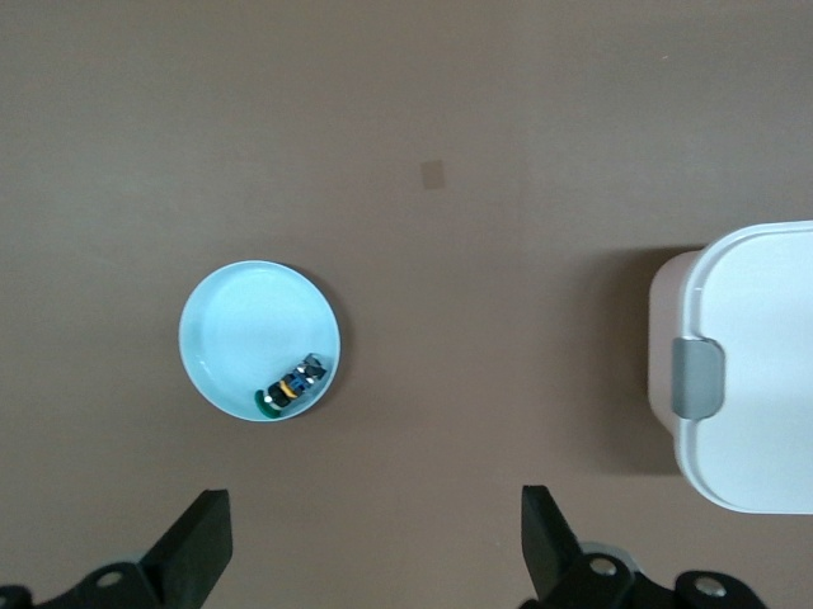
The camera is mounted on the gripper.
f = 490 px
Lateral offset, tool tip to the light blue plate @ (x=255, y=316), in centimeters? left by 16.9 cm
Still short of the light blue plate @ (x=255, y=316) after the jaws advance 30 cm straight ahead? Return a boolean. true
